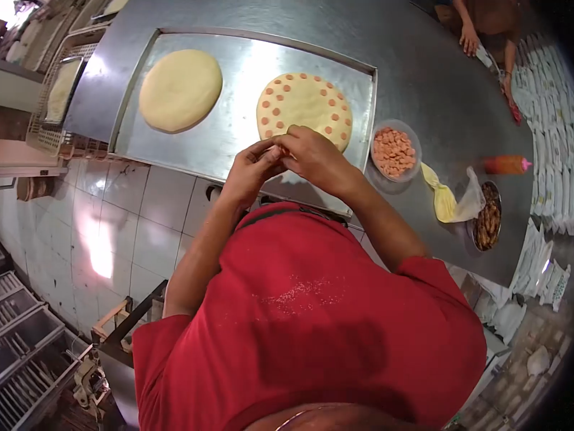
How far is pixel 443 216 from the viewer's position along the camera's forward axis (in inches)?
22.78

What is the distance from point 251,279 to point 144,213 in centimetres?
145.0

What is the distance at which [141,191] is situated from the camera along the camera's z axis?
1314 millimetres

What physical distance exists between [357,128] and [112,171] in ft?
5.58

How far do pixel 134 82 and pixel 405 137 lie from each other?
2.673ft

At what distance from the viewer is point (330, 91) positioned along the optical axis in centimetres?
49.7

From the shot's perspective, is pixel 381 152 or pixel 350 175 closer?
pixel 350 175

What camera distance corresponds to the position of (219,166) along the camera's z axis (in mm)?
533

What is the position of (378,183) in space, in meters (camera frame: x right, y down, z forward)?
(0.255, -0.086, 0.570)

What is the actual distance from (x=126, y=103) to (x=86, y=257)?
169.5 centimetres

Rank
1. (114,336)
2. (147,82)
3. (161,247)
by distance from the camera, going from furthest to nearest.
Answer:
(161,247)
(114,336)
(147,82)

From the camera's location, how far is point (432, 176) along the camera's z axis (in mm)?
566

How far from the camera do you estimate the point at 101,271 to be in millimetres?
1347

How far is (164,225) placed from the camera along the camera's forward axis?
1367mm

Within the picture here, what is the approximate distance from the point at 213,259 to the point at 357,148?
446 millimetres

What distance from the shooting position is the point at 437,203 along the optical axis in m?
0.58

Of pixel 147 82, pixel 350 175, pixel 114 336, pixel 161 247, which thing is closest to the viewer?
pixel 350 175

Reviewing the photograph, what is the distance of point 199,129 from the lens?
509 mm

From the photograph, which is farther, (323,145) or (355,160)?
(355,160)

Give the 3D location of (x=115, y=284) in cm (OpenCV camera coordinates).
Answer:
(-147.0, 62.9, 142.9)

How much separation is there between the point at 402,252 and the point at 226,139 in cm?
47.3

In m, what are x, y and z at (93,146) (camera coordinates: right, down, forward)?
(-0.859, -0.313, 0.673)

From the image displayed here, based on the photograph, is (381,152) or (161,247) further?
(161,247)
